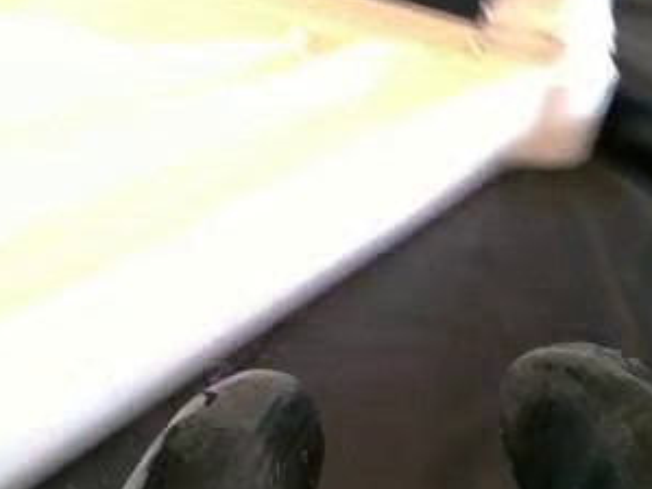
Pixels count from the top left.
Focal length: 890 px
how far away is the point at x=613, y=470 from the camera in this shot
0.071 metres
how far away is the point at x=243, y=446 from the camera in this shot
0.078 metres
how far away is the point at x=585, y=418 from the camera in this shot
0.079 metres
